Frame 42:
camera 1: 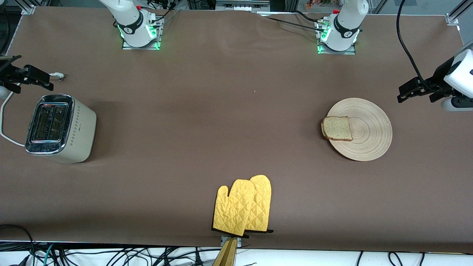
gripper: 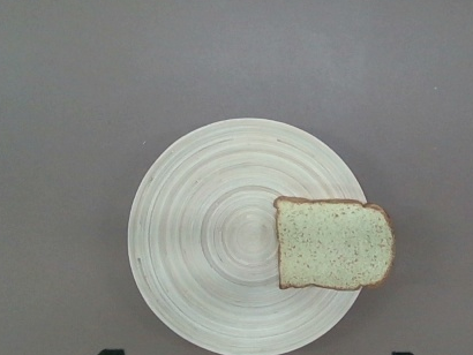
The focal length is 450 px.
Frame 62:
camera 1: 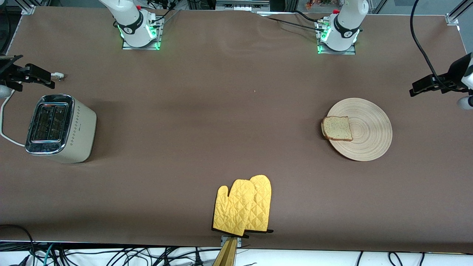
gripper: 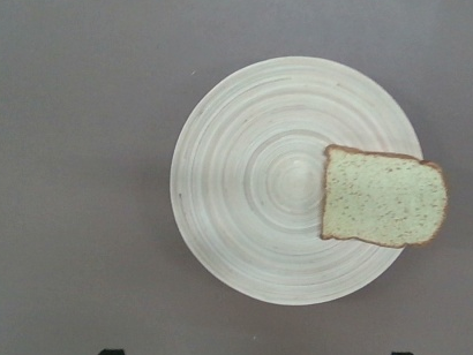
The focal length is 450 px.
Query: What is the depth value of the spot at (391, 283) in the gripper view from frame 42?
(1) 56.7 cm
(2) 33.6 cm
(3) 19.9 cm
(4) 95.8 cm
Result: 1
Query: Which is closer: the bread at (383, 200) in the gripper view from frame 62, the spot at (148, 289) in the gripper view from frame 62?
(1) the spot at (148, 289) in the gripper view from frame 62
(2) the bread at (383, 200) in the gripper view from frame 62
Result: 2
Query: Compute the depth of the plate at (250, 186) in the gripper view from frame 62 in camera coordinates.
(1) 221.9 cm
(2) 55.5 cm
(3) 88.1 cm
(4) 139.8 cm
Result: 2
